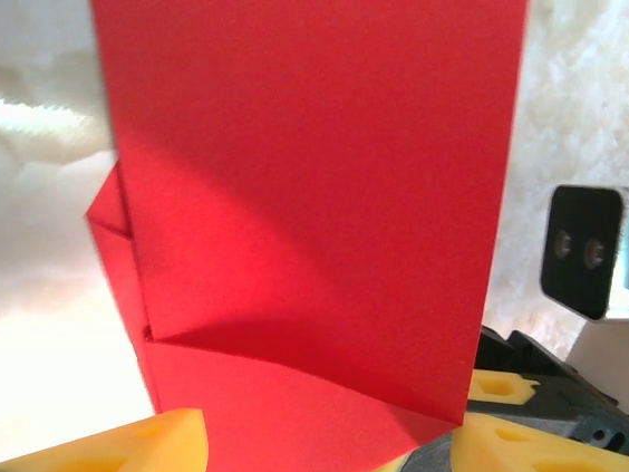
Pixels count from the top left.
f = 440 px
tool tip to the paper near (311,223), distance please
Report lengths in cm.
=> approximately 4.5 centimeters
